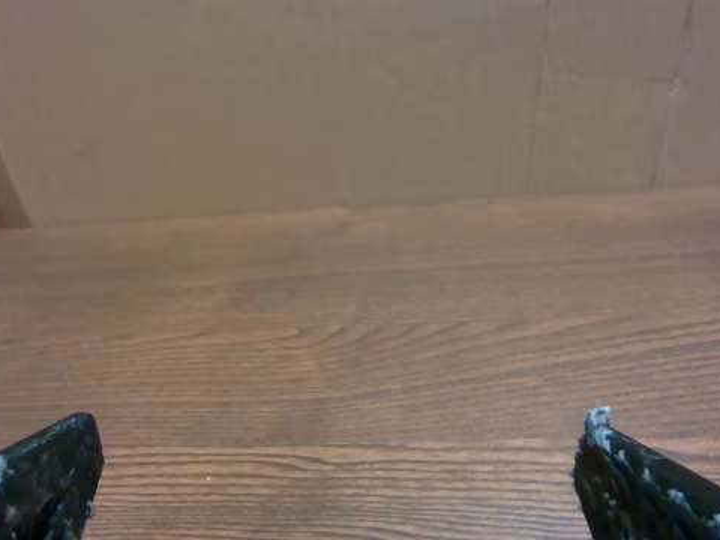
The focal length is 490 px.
> How far is the spot at pixel [98, 239] from me, looking through this camera in inches? Tell me briefly.
23.9 inches.
> Estimate depth: the spot at pixel [531, 105]. Measure in inches. Tell me briefly.
It's about 22.1 inches away.
> So how far away from us is the spot at pixel [78, 102] in this picture in inches? Tell me briefly.
Roughly 22.8 inches.
> Next: the spot at pixel [182, 99] or the spot at pixel [657, 420], which is closer to the camera? Tell me briefly.
The spot at pixel [657, 420] is closer.
